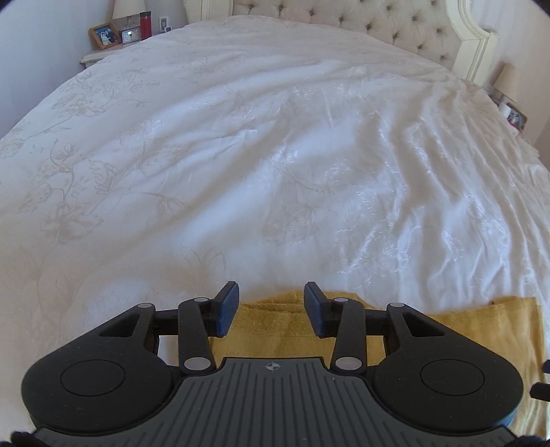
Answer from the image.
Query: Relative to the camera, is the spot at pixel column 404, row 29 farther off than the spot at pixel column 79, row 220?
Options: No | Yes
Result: Yes
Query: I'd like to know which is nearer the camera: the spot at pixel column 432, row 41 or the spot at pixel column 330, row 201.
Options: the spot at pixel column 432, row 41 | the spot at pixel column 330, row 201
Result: the spot at pixel column 330, row 201
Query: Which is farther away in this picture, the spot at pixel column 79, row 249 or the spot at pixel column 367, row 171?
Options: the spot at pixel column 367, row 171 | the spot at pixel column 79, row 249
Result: the spot at pixel column 367, row 171
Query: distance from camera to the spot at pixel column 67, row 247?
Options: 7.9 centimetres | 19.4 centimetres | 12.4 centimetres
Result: 19.4 centimetres
